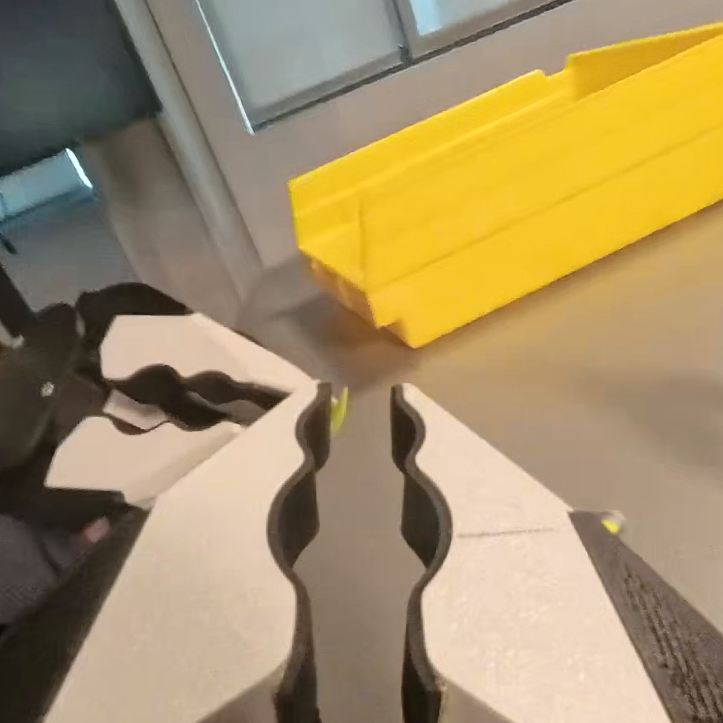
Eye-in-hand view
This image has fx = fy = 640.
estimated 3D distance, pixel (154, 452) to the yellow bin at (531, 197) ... 299mm
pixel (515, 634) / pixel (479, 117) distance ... 575mm
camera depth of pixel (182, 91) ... 2778mm
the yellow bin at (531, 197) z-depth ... 403mm
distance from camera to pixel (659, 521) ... 218mm
